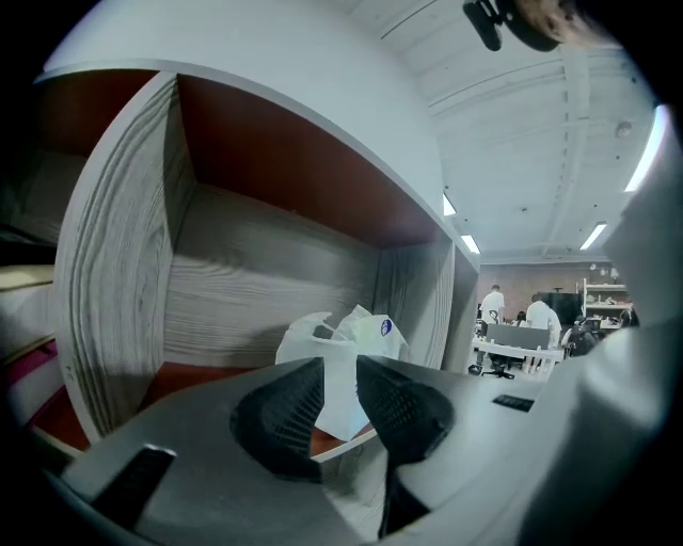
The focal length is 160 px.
which one closer to camera, the spot at pixel (x=384, y=195) or the spot at pixel (x=438, y=209)?
A) the spot at pixel (x=384, y=195)
B) the spot at pixel (x=438, y=209)
A
Estimate, in the real 3D scene, the distance from the spot at pixel (x=475, y=201) to the spot at pixel (x=224, y=189).
A) 3208 mm
B) 825 mm
C) 1626 mm
D) 418 mm
A
Which is the closer of the two, the spot at pixel (x=370, y=213) or the spot at pixel (x=475, y=201)?
A) the spot at pixel (x=370, y=213)
B) the spot at pixel (x=475, y=201)
A
The spot at pixel (x=370, y=213) to the spot at pixel (x=384, y=195), how far?
A) 39 mm
B) 85 mm
A
Is it the spot at pixel (x=312, y=187) or the spot at pixel (x=459, y=190) that's closer to the camera?
A) the spot at pixel (x=459, y=190)
B) the spot at pixel (x=312, y=187)
B
Guess how far the spot at pixel (x=224, y=189) is from the lens.
A) 19 mm
B) 148 mm
C) 74 mm
D) 37 mm
B
